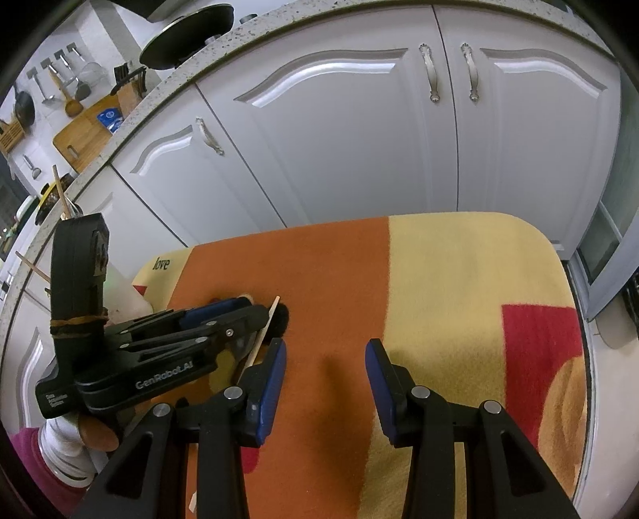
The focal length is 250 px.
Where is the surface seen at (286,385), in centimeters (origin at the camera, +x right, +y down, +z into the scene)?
(-2.5, 7.3, 16.5)

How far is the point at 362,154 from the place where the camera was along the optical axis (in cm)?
43.3

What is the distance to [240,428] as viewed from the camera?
0.205 ft

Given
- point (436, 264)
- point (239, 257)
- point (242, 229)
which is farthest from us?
point (242, 229)

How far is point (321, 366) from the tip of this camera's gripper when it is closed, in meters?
0.041

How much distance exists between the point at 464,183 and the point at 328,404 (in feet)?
1.632

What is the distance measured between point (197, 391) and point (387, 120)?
1.580 ft

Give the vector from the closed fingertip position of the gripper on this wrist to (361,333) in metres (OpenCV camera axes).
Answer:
(0.026, -0.002, 0.039)

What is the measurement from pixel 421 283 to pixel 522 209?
51.0 centimetres

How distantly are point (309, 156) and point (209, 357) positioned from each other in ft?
1.496

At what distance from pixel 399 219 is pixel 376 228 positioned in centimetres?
2.3

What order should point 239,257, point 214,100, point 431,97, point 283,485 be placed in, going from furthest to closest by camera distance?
point 214,100 > point 431,97 > point 239,257 > point 283,485

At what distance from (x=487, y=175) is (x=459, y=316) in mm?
426

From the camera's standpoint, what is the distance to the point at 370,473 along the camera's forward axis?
113 mm

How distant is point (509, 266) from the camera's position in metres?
0.149

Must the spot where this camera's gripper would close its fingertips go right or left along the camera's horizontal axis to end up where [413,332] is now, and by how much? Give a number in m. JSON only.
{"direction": "right", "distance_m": 0.060}

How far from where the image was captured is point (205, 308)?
180mm

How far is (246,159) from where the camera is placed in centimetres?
48.7

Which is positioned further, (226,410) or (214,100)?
(214,100)

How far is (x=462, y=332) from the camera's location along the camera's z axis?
0.141 meters

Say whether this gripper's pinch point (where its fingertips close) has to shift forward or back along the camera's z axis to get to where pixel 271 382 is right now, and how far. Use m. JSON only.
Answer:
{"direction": "back", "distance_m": 0.044}

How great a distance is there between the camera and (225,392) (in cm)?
7.5

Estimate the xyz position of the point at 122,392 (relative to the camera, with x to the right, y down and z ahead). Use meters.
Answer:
(-0.097, 0.053, 0.082)

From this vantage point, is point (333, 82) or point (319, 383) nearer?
point (319, 383)

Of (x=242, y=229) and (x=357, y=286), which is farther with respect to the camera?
(x=242, y=229)

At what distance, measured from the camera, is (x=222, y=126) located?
0.416 metres

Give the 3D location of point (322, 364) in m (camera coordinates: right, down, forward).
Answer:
(0.001, 0.056, 0.166)
